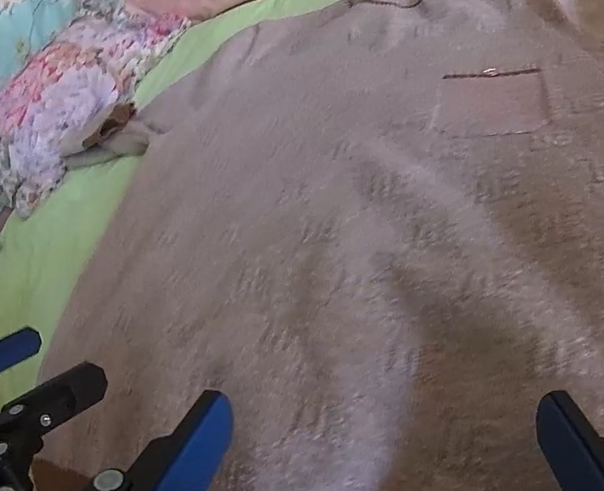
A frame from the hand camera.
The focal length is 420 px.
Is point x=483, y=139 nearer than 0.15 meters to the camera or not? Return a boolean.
False
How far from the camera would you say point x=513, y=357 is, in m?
About 0.138 meters
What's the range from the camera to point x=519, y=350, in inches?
About 5.4 inches
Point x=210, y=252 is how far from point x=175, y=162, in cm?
About 15.4 centimeters
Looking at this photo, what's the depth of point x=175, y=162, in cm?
About 37.9 centimeters
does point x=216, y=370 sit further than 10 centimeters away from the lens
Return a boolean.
True
